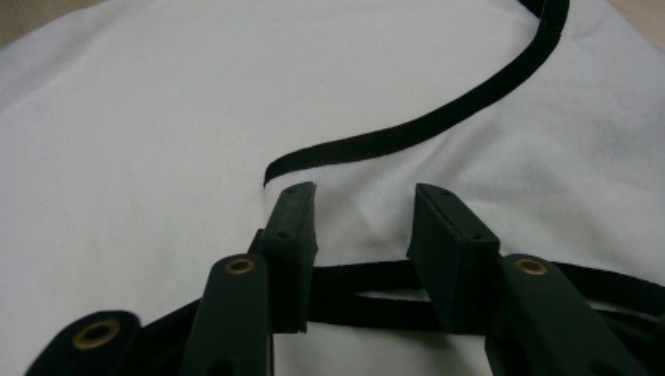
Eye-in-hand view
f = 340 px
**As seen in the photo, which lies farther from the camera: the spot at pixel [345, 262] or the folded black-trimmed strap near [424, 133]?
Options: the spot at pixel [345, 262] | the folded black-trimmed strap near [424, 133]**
the folded black-trimmed strap near [424, 133]

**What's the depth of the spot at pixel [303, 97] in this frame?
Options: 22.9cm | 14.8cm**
14.8cm

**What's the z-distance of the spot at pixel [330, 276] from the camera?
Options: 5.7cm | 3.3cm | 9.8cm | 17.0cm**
9.8cm

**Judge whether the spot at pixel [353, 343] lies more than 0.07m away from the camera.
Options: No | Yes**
Yes

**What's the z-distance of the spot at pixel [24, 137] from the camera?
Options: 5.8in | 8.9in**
5.8in

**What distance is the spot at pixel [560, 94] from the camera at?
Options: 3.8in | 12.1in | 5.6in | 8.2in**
5.6in

